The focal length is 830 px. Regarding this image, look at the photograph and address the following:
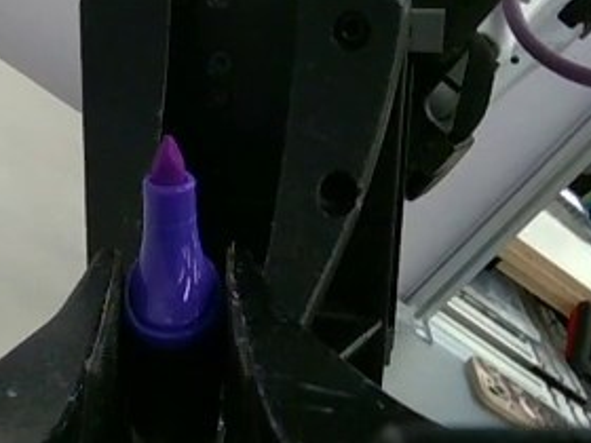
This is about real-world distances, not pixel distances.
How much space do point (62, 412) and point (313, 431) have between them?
24mm

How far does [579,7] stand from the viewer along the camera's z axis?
1.590ft

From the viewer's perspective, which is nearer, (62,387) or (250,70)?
(62,387)

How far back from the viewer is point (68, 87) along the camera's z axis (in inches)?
33.08

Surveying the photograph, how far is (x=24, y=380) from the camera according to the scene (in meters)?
0.09

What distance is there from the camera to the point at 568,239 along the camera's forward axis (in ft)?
4.66

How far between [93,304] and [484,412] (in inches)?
32.29

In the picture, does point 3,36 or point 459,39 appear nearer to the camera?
point 459,39

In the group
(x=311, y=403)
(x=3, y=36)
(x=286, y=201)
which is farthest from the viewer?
(x=3, y=36)

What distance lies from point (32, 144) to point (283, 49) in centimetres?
55.1

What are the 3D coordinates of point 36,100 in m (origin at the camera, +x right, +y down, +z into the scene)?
(-0.242, -0.114, 0.748)

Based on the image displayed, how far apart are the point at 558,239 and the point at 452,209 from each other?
49.8cm

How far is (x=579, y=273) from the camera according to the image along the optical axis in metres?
1.26

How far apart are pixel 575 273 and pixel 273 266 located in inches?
45.58

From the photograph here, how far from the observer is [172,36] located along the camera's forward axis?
17.5cm

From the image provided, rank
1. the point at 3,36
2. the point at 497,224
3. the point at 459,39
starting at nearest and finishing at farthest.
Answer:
the point at 459,39 → the point at 3,36 → the point at 497,224

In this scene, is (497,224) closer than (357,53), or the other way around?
(357,53)

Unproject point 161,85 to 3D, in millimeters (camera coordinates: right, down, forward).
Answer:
(-29, -29, 173)

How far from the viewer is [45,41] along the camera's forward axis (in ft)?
2.68

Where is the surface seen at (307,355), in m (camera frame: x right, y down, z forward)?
(0.001, 0.015, 0.098)

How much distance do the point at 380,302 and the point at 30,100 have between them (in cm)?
61.9

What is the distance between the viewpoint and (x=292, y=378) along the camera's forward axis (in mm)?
90

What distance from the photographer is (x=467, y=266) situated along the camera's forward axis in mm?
948
